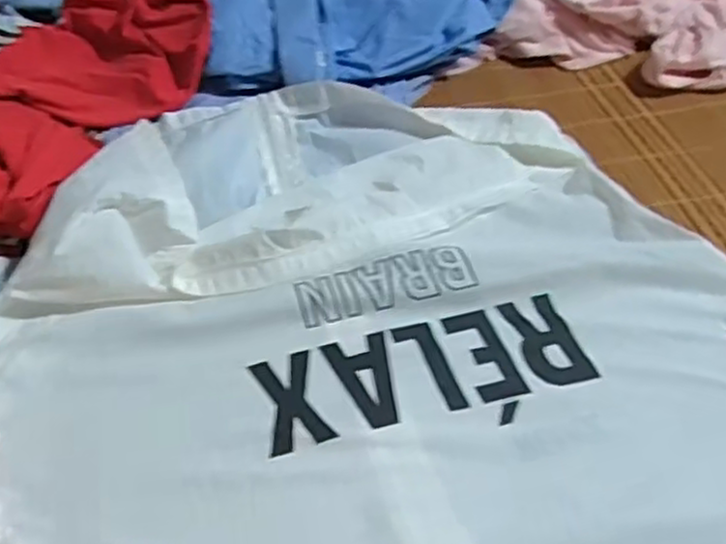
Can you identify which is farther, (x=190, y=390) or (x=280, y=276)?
(x=280, y=276)

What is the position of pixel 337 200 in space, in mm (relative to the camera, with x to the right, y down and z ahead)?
(-23, -64, 663)

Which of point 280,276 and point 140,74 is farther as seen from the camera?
point 140,74

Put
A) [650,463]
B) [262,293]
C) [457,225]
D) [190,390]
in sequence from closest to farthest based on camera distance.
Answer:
[650,463] → [190,390] → [262,293] → [457,225]

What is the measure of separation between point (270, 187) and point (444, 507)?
0.35 m

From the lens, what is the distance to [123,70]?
0.77m

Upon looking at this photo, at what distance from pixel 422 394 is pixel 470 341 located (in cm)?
6.4

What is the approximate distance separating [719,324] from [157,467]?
1.428 feet

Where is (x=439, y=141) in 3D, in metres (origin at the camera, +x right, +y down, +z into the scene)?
(0.073, -0.126, 0.725)

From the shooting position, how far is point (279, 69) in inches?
29.64

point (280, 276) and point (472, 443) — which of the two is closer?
point (472, 443)

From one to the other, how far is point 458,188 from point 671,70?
0.33m

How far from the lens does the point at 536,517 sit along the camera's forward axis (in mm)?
464

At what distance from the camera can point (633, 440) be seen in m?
0.50

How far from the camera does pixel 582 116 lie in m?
0.81

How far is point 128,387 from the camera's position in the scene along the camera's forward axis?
541 millimetres

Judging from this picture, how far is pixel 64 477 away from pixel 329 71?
0.49 metres

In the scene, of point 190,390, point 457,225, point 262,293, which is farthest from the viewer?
point 457,225

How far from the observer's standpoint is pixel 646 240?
25.21 inches

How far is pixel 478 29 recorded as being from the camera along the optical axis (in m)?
0.84

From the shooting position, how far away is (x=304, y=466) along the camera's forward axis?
0.49 m

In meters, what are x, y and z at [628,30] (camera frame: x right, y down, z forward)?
(0.309, -0.282, 0.887)

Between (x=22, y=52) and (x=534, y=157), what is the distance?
53.1 centimetres
